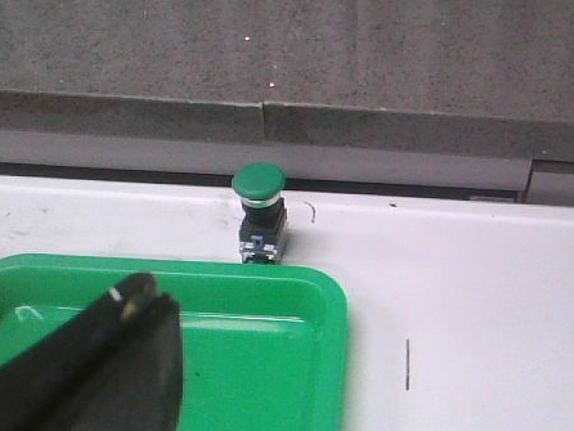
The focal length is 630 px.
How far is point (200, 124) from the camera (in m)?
0.519
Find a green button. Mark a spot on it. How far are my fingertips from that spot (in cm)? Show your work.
Where the fingertips would meet: at (380, 313), depth ≈ 11.7 cm
Green button: at (258, 180), depth ≈ 45.7 cm
Forward = object depth − fingertip depth = 45.7 − 11.7 = 34.0 cm
Right of the fingertips ≈ -7.9 cm
Down from the fingertips ≈ -0.2 cm
Straight-line distance = √(forward² + right² + down²) = √(34.0² + (-7.9)² + (-0.2)²) = 34.9 cm
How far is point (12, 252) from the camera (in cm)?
49.7
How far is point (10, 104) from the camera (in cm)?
52.0
